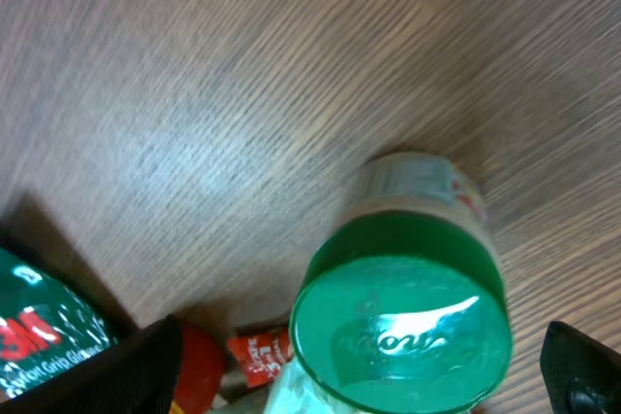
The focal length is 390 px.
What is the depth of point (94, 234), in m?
0.230
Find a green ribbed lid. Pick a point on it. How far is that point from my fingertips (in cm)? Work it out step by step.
Where the fingertips would meet: pixel (360, 339), depth: about 9.5 cm
Green ribbed lid: pixel (402, 337), depth: about 11.1 cm
Forward = object depth - fingertip depth = 11.1 - 9.5 = 1.6 cm
Right of the fingertips: about 1.2 cm
Down from the fingertips: about 0.5 cm
Straight-line distance = sqrt(forward^2 + right^2 + down^2) = sqrt(1.6^2 + 1.2^2 + 0.5^2) = 2.1 cm
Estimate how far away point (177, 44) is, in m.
0.172
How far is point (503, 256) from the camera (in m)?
0.190
